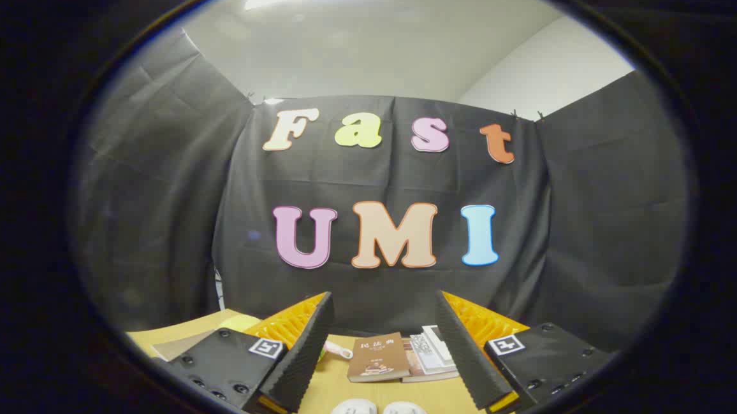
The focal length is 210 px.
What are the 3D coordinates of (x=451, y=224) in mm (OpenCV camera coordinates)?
(371, 89, 888)

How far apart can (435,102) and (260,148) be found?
1.07 meters

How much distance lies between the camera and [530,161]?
892 mm

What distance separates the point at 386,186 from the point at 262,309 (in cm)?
92.3

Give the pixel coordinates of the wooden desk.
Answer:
(384, 400)

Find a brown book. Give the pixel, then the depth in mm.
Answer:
(371, 357), 468 mm

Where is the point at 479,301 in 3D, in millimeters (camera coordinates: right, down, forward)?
(491, 492, 758)

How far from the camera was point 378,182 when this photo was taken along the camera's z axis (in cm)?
96.9

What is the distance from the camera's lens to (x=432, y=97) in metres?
2.58

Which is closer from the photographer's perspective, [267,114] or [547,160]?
[547,160]

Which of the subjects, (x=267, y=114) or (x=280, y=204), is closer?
(x=280, y=204)

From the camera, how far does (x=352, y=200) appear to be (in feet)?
3.15

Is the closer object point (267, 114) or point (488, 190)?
point (488, 190)

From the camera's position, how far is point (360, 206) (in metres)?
0.94

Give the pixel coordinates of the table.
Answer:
(345, 397)

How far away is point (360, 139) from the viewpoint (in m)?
1.03

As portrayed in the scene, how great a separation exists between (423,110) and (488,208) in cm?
72.0

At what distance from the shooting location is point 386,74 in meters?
2.10

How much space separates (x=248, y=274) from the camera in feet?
2.83

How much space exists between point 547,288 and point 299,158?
1.47 meters
